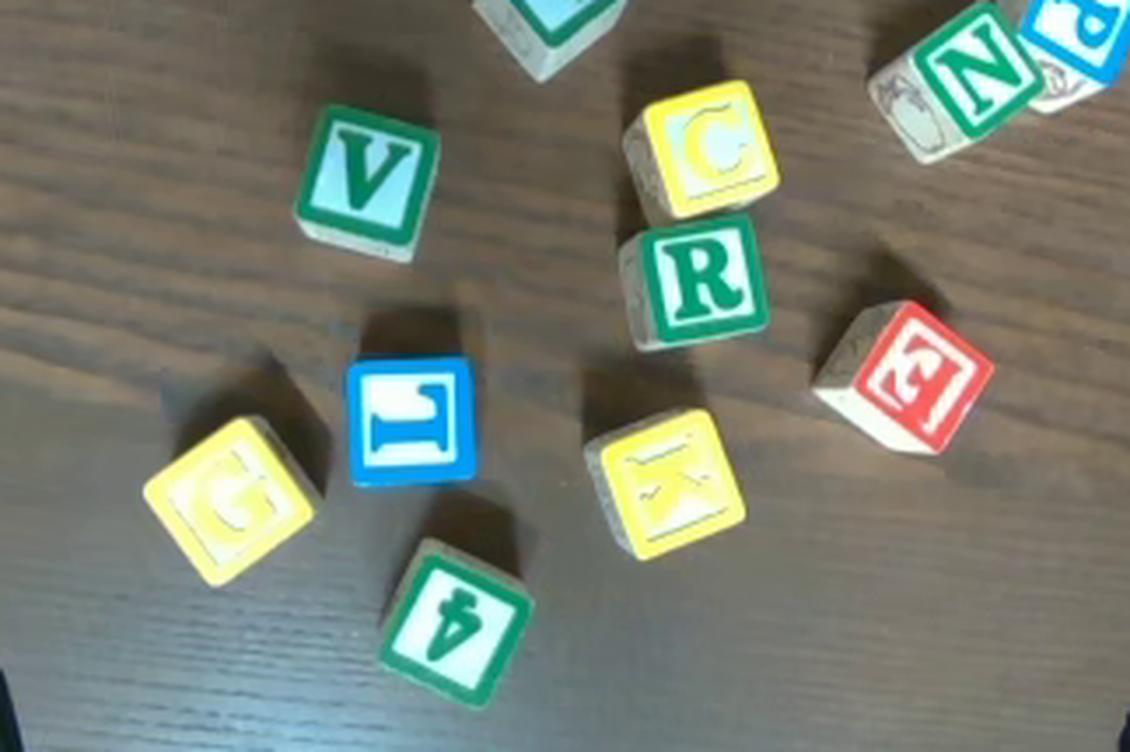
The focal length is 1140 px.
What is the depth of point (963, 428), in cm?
32.7
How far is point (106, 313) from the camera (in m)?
0.299
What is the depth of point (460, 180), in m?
0.314
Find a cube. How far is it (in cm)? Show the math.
Position in the image: (229, 498)
Opposite edges: (178, 540), (290, 456)
Size in pixels = √((290 − 178)² + (540 − 456)²) = 140 px
Physical size ≈ 3.3 cm
Depth = focal length × physical size ÷ size in pixels = 1140 × 3.3 ÷ 140 = 26.9 cm
